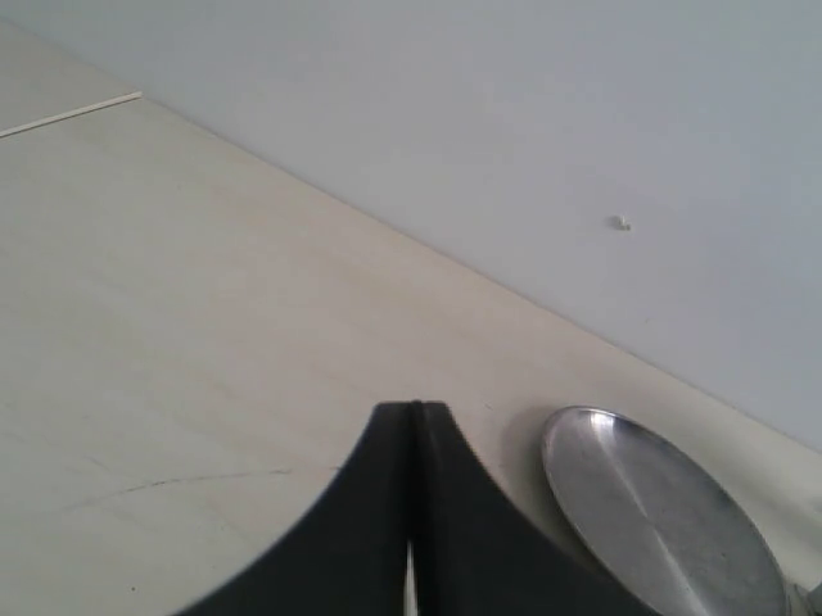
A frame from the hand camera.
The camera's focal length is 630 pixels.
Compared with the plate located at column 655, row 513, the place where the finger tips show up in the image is higher.
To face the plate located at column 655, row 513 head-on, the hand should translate 7.3 inches to the right and 10.4 inches down.
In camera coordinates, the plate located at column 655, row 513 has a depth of 19.0 inches.
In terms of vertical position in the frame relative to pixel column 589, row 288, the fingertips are further down.
